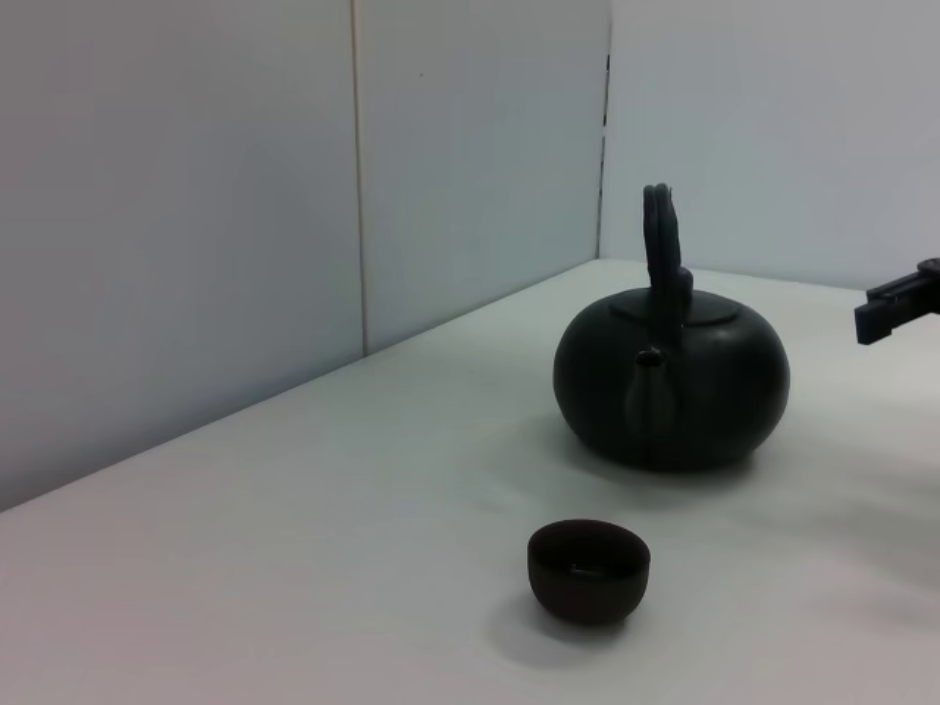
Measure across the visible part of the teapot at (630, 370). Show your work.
Actual size ≈ 11.5 cm
Edges: (566, 418), (727, 298)
Apparent size = √((727 − 566)² + (418 − 298)²) = 201 px
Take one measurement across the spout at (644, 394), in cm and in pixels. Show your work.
Actual size ≈ 2.4 cm
Edges: (627, 394), (674, 394)
Apparent size = 674 − 627 = 47 px
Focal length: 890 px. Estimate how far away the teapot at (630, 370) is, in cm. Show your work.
Distance = focal length × actual size ÷ apparent size = 890 × 11.5 ÷ 201 = 50.9 cm
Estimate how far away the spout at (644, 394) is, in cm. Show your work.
Distance = focal length × actual size ÷ apparent size = 890 × 2.4 ÷ 47 = 45.4 cm
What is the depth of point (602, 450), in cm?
51.0
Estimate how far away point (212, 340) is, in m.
0.575
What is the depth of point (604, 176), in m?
0.986
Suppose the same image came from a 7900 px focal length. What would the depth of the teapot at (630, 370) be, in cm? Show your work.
Distance = focal length × actual size ÷ apparent size = 7900 × 11.5 ÷ 201 = 452.0 cm
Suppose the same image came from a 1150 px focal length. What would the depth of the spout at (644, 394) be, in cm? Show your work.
Distance = focal length × actual size ÷ apparent size = 1150 × 2.4 ÷ 47 = 58.7 cm
